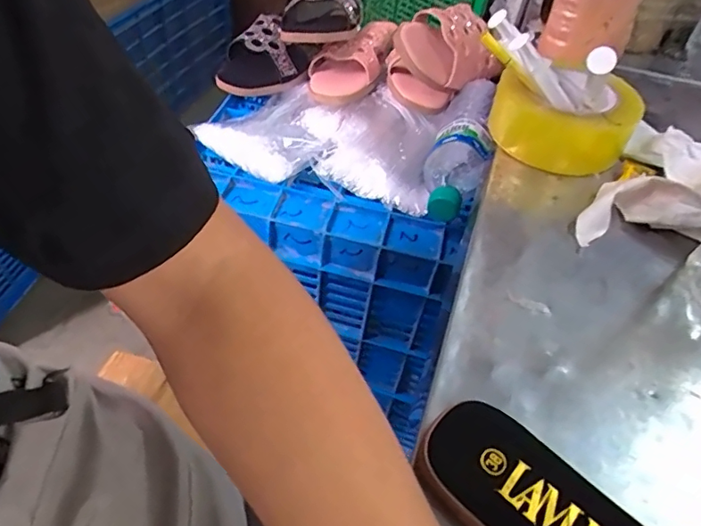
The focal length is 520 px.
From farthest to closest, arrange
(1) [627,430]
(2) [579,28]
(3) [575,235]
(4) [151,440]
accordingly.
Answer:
(2) [579,28], (3) [575,235], (4) [151,440], (1) [627,430]

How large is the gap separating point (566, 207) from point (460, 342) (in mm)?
172

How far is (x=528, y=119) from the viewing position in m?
0.467

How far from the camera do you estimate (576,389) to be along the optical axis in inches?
12.17

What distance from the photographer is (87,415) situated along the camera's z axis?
33.0 cm

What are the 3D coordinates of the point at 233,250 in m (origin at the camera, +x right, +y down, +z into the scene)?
(-0.051, -0.005, 0.226)

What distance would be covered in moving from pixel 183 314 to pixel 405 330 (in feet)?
1.365

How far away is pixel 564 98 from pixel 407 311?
0.897ft

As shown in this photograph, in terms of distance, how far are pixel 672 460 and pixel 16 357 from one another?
1.318 ft

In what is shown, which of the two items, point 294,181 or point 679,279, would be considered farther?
point 294,181

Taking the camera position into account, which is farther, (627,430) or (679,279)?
(679,279)

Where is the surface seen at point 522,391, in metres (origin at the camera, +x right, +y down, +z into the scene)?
(0.100, 0.075, 0.301)

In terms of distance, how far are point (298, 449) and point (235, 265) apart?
8.1 cm

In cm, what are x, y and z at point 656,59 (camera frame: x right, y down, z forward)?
(36.0, -23.9, 60.6)

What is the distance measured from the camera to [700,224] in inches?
14.66

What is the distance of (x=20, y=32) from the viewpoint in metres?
0.157

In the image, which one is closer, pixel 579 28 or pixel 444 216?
pixel 444 216

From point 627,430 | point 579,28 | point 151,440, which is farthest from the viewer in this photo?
point 579,28

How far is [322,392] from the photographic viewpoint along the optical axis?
0.205 metres

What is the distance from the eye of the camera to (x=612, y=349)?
1.085 ft

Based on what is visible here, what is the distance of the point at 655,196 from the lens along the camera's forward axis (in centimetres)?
40.0

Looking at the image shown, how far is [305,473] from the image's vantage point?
0.195 meters

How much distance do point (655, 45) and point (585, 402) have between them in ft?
1.706
